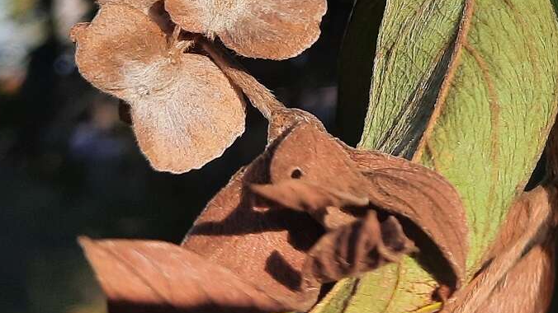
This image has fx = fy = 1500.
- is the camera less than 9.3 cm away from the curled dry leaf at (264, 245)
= No.
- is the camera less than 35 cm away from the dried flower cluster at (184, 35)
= Yes.
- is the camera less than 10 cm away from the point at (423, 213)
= No.
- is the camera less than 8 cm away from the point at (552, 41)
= No.
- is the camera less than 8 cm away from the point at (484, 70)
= No.
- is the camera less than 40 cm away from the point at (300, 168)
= Yes.
